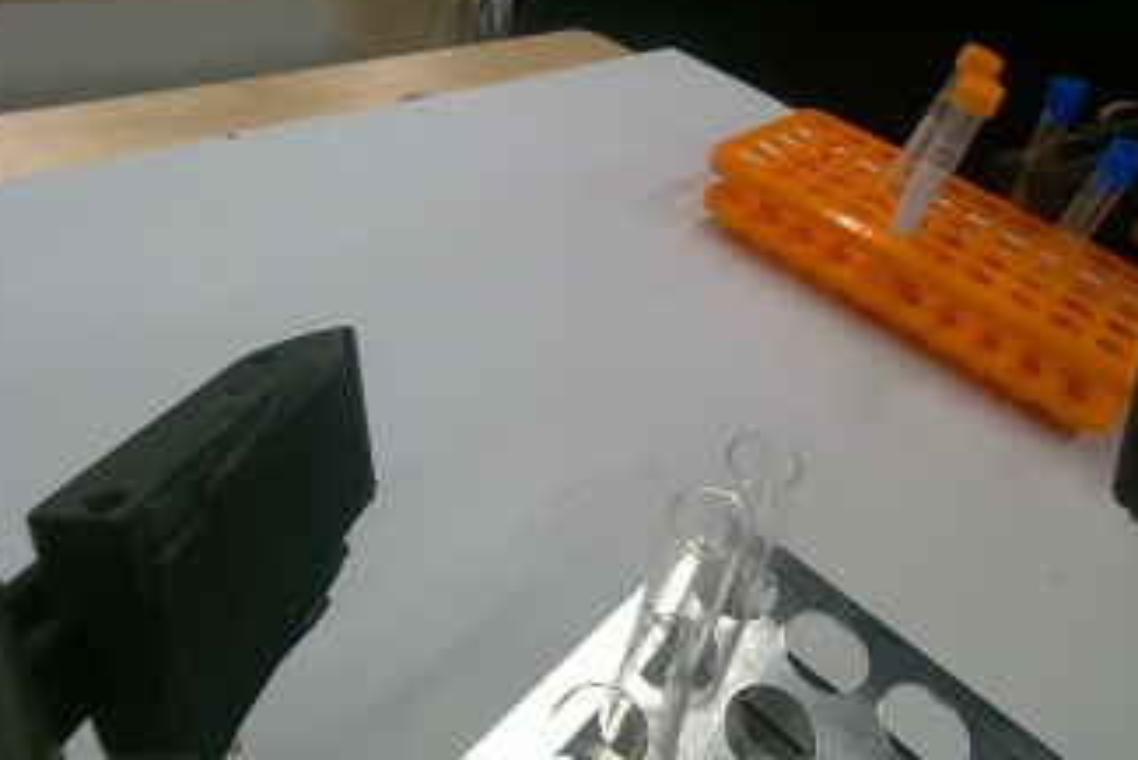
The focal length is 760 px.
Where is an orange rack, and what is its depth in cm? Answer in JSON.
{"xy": [1045, 334], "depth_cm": 34.3}
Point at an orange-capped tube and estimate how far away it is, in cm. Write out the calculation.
Pixel: (975, 99)
Edge pixels: (889, 225), (986, 79)
Size in pixels = √((986 - 889)² + (225 - 79)²) = 175 px
True size ≈ 7.8 cm
Distance from the camera = focal length · true size / size in pixels = 760 · 7.8 / 175 = 33.9 cm
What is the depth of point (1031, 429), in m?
0.364
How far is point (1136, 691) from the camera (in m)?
0.261
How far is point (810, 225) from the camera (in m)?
0.395
